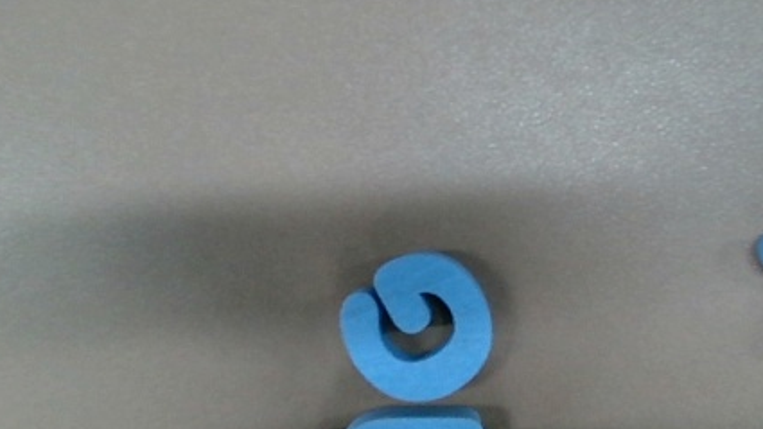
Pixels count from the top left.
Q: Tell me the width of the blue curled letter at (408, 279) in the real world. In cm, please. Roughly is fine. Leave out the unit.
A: 3
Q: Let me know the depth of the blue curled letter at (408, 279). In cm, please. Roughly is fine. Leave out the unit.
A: 15
